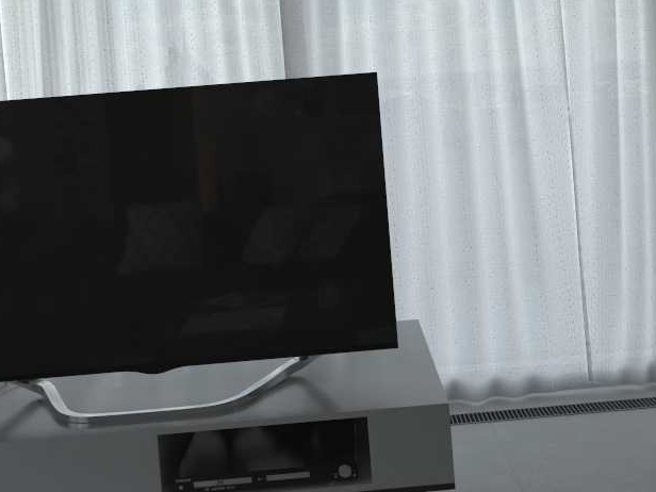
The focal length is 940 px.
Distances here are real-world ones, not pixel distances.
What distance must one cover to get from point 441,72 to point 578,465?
5.02ft

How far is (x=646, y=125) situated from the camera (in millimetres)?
3698

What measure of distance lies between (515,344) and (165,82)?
173 cm

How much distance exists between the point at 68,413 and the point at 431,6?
2.12 m

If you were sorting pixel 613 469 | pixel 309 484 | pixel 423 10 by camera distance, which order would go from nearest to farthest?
pixel 309 484, pixel 613 469, pixel 423 10

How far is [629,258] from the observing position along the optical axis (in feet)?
12.3

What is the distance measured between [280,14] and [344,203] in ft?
4.87

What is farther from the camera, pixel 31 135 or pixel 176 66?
pixel 176 66

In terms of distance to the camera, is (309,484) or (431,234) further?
(431,234)

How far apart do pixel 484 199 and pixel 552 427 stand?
2.93 ft

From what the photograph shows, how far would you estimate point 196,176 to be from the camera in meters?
2.38

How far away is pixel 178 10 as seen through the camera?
11.9ft

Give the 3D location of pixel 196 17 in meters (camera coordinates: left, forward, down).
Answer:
(0.52, 3.67, -0.90)

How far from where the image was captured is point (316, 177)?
2.38 meters

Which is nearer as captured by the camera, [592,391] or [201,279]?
[201,279]

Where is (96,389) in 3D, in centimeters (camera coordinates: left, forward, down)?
(62, 264, 38)

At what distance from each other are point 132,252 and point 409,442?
823mm

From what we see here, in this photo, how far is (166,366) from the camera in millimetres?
2449

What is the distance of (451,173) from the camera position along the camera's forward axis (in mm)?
3705

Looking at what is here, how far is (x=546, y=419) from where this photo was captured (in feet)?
11.7

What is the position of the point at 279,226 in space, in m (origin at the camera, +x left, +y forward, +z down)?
(0.12, 2.40, -0.05)

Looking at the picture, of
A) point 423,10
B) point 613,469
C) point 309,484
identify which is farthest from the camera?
point 423,10

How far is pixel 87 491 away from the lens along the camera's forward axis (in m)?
2.28
